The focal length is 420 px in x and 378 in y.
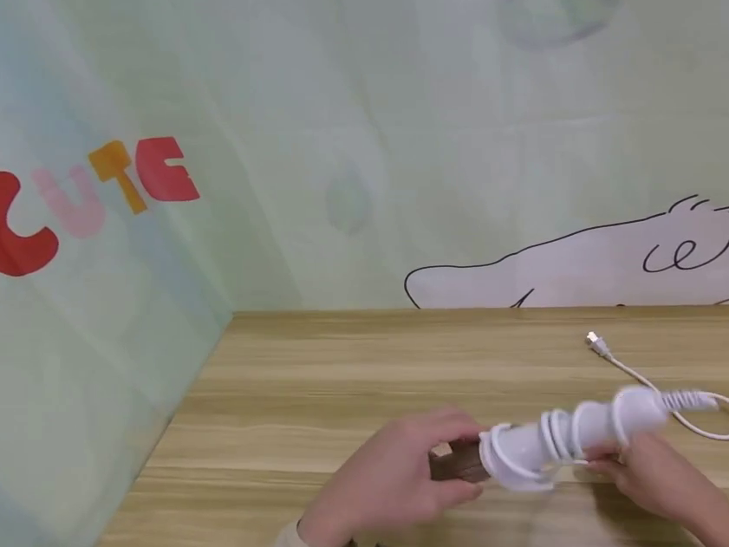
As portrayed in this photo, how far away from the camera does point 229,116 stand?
21.12 inches

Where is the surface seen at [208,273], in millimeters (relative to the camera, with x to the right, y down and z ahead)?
(-238, 1, 680)

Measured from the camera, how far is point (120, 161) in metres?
0.56

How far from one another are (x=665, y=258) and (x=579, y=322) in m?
0.16

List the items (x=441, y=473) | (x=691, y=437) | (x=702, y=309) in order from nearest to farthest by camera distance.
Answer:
(x=441, y=473) < (x=691, y=437) < (x=702, y=309)

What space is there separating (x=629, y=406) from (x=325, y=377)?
0.44 m

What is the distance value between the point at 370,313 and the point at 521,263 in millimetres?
261

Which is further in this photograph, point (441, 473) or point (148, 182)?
point (148, 182)

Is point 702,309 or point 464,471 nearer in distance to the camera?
point 464,471

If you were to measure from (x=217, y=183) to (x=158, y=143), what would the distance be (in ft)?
0.27

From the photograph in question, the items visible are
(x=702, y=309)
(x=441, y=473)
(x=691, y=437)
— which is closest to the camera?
(x=441, y=473)

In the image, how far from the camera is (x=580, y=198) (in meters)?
0.54

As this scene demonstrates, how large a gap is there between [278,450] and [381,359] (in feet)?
0.61

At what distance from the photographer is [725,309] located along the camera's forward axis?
0.59 metres

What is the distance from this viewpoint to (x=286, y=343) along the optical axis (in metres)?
0.68

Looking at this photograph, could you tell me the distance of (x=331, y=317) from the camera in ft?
2.34

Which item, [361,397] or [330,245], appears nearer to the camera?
[361,397]

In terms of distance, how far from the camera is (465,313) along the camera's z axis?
0.67 meters

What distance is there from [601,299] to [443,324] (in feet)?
0.84

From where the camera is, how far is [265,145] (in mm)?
554

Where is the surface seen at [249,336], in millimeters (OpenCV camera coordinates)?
(-185, 113, 704)

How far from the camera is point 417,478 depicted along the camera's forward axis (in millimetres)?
303

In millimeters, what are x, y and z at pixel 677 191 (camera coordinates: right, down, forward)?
(401, -118, 510)
